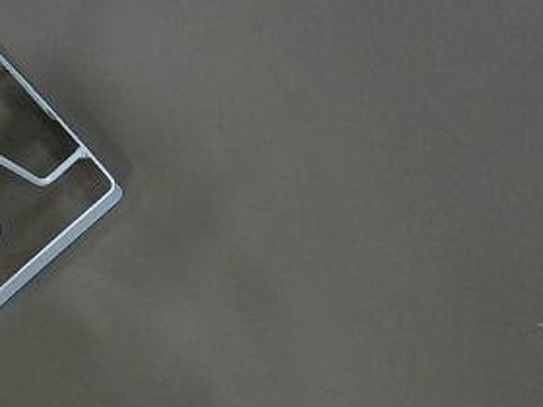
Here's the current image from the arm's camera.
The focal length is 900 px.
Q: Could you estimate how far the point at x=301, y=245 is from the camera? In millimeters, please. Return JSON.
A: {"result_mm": 425}
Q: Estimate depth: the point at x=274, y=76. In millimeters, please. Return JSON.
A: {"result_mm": 450}
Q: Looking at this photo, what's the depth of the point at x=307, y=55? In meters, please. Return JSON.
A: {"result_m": 0.452}
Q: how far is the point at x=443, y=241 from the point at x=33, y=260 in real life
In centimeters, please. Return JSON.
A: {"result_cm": 19.2}
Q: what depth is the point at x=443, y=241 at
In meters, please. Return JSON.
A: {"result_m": 0.421}
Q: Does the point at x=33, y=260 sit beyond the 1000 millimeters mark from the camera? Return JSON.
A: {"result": false}
